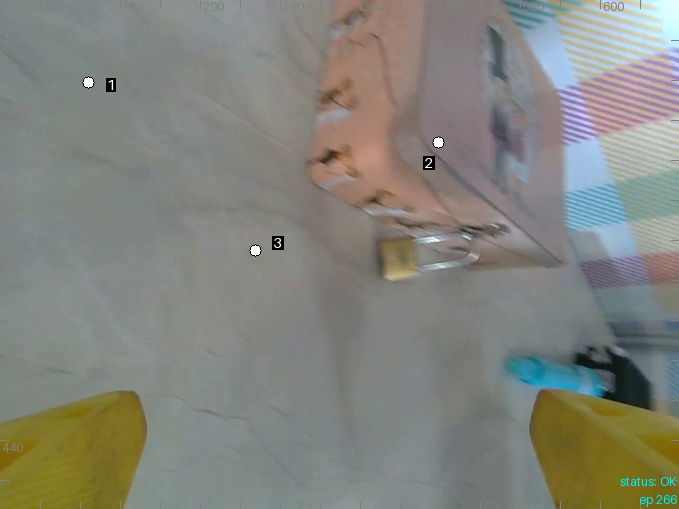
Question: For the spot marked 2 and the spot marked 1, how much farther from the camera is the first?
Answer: 4.4 centimetres farther.

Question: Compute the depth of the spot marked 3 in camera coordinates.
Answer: That's 23.6 centimetres.

